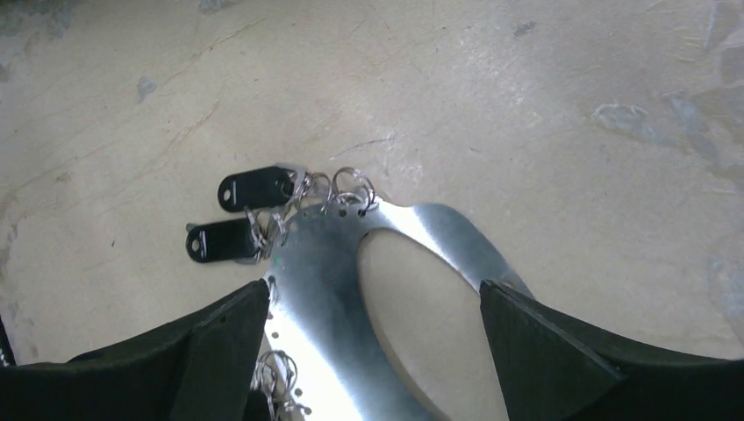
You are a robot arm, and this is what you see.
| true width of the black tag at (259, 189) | 0.8 inches. |
